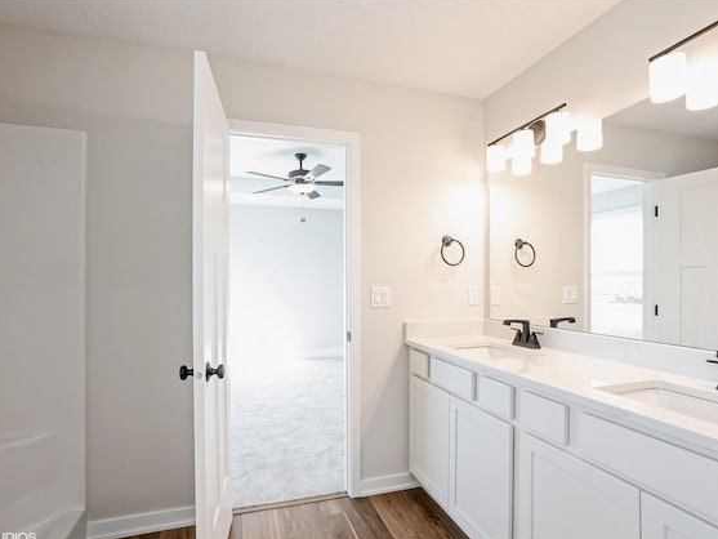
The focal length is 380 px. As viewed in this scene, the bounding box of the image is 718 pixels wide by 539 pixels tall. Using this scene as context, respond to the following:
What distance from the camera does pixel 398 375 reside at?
2.32 meters

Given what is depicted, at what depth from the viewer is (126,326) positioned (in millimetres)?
1878

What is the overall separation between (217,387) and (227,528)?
734 millimetres

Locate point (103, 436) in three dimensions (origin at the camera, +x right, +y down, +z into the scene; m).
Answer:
(-1.25, 0.81, 1.83)

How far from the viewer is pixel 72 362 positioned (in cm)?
176

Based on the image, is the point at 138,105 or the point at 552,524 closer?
the point at 552,524

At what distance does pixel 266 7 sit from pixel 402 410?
2.20 metres

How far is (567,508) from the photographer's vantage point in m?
1.31

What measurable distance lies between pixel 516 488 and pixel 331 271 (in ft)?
16.1

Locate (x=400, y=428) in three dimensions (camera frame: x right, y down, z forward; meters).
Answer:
(0.24, 0.96, 2.32)

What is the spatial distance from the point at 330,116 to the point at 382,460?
6.67ft

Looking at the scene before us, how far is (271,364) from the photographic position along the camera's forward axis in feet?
18.5

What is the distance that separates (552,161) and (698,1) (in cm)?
74

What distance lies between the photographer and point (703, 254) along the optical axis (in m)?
1.41

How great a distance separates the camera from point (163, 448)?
1.91m

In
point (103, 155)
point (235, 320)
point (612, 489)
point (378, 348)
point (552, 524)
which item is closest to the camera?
point (612, 489)

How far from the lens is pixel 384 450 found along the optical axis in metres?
2.29

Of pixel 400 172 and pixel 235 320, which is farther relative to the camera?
pixel 235 320

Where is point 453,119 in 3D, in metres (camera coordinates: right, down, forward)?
(0.59, -0.95, 2.45)

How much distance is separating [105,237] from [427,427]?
1.95 meters

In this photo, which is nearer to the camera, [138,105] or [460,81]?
[138,105]

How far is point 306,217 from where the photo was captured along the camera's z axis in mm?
6122

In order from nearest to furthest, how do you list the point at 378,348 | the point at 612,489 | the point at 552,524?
1. the point at 612,489
2. the point at 552,524
3. the point at 378,348
